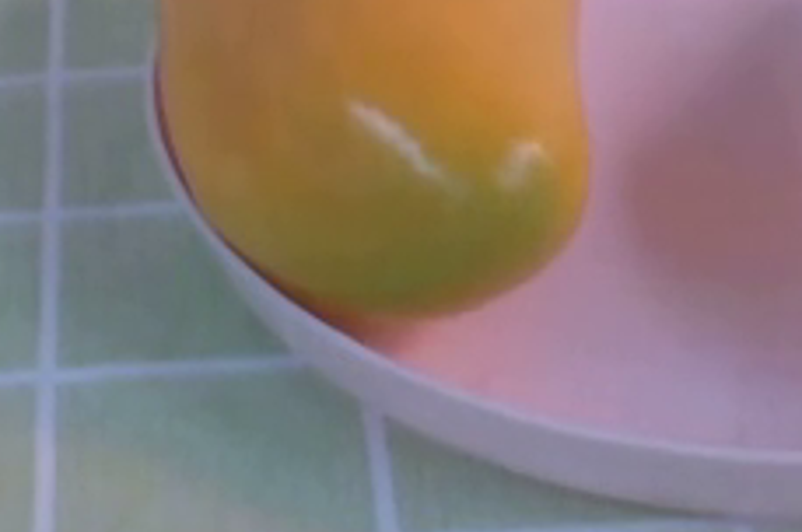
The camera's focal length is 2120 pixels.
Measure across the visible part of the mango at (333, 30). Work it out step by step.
Real span: about 6.4 cm
Opposite edges: (160, 41), (579, 15)
Apparent span = sqrt((579 - 160)^2 + (41 - 15)^2) = 420 px
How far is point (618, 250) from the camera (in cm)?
33.5
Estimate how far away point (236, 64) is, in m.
0.30
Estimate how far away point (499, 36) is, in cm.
28.4
